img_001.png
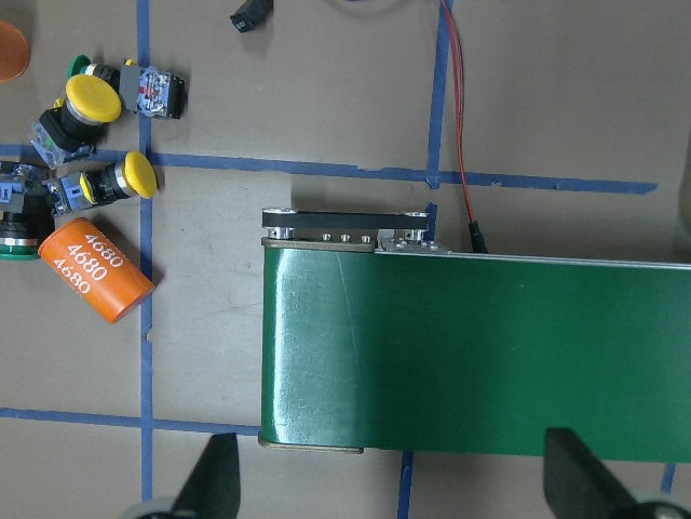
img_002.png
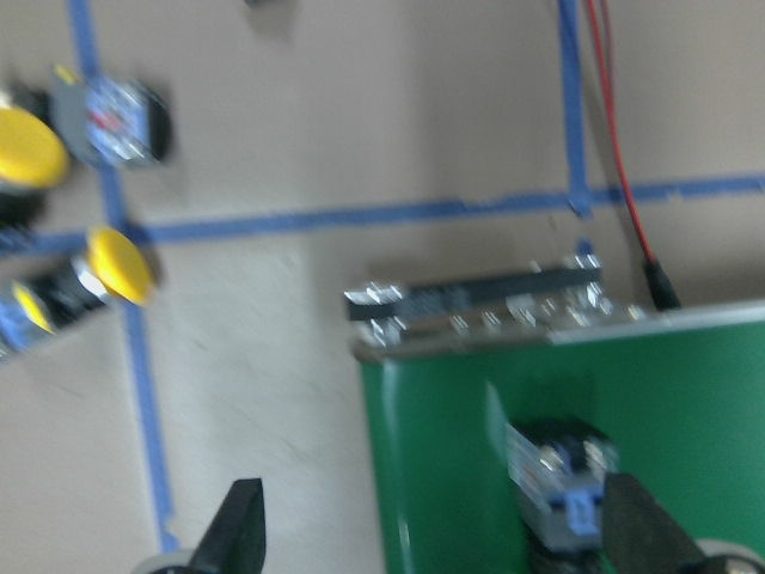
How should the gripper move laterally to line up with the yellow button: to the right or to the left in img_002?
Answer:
left
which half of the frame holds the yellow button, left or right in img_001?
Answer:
left
